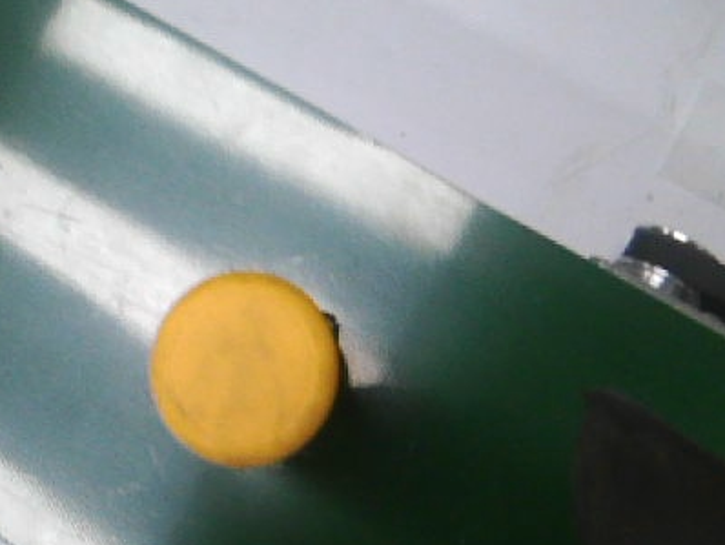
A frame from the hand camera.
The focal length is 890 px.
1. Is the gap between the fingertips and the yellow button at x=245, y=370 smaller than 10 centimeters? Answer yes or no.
Yes
